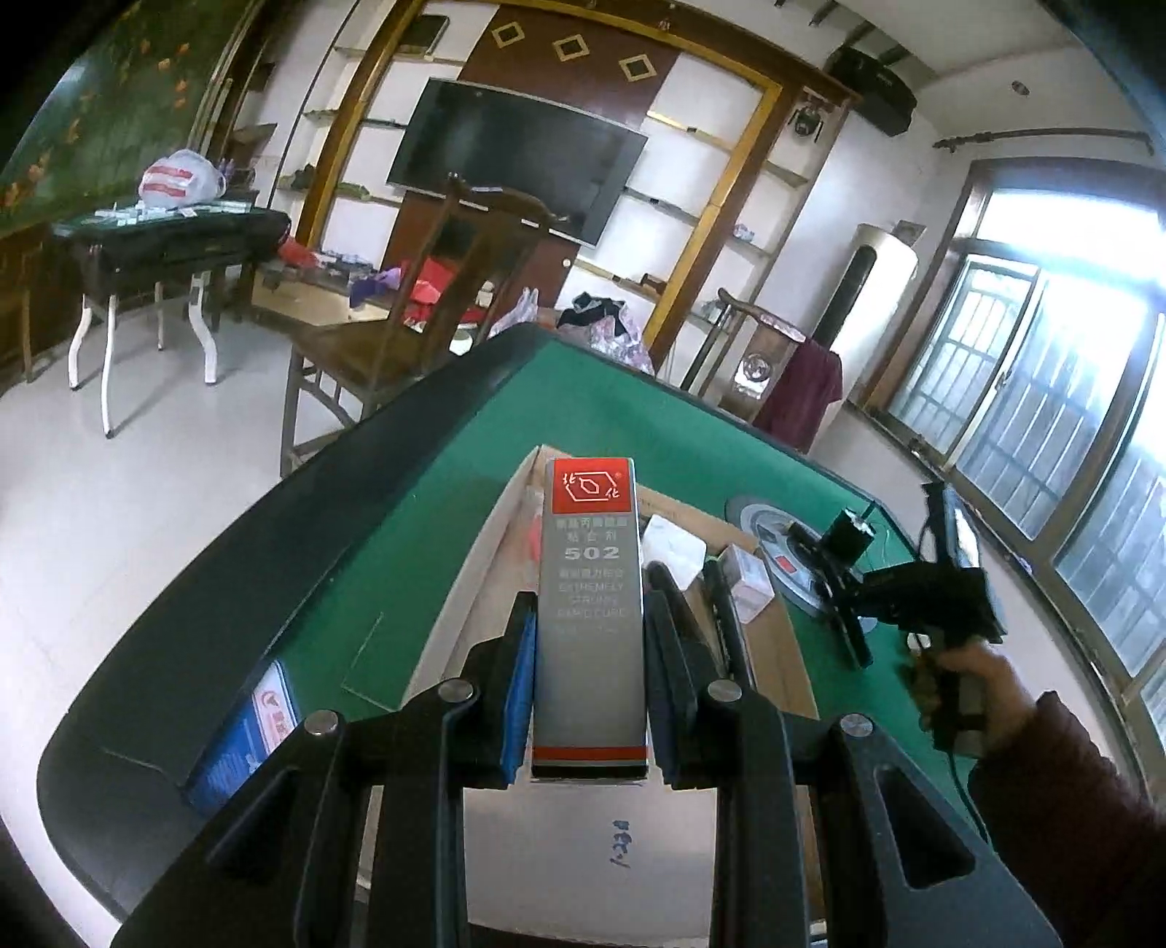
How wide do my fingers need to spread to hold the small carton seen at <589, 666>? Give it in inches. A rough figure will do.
1 in
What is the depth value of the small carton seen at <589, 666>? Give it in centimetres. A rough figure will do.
10 cm
